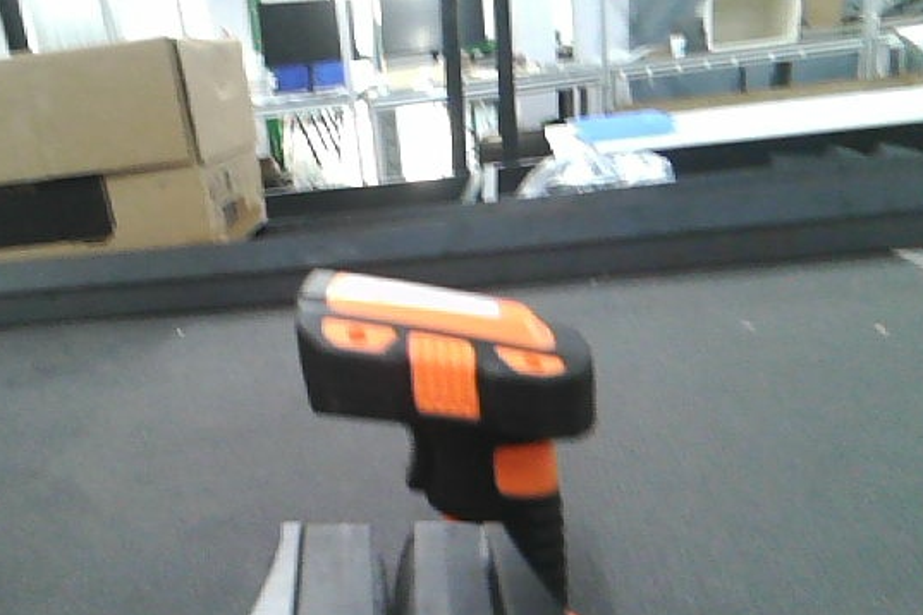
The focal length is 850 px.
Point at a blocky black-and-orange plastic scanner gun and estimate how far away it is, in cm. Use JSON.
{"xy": [485, 382], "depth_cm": 26.6}
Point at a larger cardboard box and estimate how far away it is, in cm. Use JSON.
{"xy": [114, 146], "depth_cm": 93.8}
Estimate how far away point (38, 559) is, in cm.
51.4
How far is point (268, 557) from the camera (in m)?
0.482
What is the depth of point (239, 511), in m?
0.536
